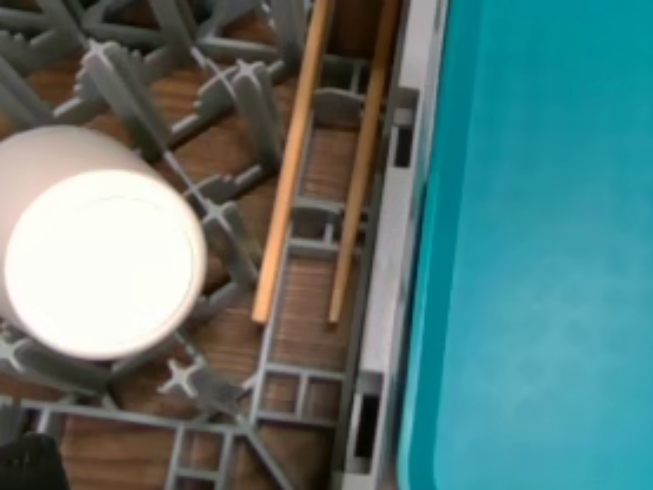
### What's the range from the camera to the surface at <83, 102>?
Approximately 35.4 cm.

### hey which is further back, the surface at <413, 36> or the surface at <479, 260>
The surface at <479, 260> is the farther one.

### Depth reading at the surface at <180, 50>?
Maybe 35.9 cm.

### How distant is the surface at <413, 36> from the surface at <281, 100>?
I get 11.8 cm.

